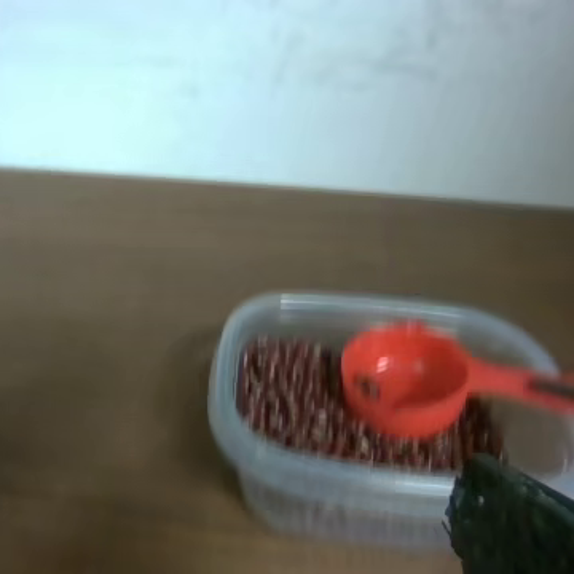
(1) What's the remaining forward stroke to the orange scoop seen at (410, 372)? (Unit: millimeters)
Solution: approximately 147 millimeters
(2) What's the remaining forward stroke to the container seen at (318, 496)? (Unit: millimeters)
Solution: approximately 72 millimeters
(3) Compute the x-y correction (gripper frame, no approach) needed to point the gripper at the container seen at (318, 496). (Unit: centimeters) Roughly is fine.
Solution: right: 4 centimeters; down: 8 centimeters
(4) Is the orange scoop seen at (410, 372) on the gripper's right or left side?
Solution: right
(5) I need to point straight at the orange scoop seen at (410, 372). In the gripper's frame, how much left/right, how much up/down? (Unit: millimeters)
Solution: right: 99 millimeters; down: 76 millimeters
